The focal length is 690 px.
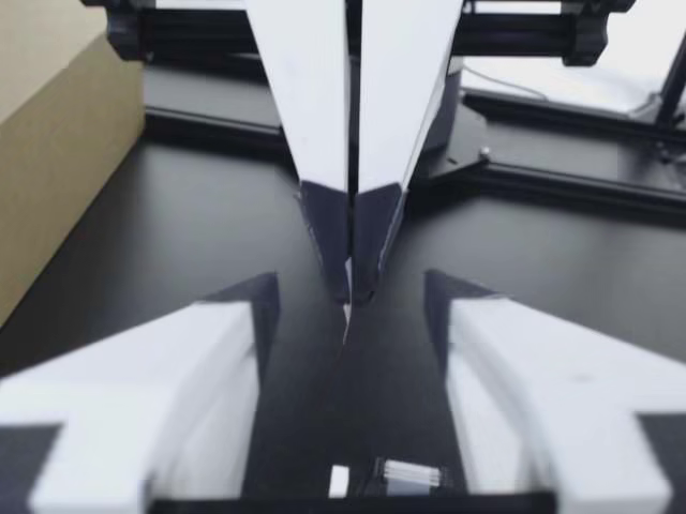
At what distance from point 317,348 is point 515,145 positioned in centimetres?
36.6

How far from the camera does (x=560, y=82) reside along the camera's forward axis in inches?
32.49

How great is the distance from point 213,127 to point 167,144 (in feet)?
0.144

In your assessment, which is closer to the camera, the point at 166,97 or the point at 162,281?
the point at 162,281

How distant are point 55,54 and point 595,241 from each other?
17.54 inches

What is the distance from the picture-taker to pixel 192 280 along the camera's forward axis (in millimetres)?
487

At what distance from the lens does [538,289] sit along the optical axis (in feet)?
1.737

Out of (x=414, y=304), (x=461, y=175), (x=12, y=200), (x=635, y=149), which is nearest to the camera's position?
(x=12, y=200)

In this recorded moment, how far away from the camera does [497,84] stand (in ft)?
2.654

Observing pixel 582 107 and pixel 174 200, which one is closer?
pixel 174 200

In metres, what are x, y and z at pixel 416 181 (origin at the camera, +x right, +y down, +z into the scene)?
(0.046, -0.063, 0.600)

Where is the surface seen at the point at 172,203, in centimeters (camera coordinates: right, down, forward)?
(-15.5, -4.0, 55.3)

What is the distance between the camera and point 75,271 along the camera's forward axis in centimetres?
47.7

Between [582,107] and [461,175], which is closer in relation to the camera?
[461,175]

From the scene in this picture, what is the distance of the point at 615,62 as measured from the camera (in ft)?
2.670

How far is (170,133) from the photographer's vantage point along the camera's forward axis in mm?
635

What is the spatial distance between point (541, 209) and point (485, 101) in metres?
0.193

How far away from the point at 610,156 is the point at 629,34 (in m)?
0.177

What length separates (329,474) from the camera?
38.0 cm

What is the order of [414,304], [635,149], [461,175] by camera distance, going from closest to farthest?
[414,304] → [461,175] → [635,149]

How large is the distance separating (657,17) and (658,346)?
0.448 metres

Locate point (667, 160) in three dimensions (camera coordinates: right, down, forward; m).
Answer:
(0.325, -0.100, 0.734)

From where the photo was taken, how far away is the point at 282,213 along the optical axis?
1.847 feet
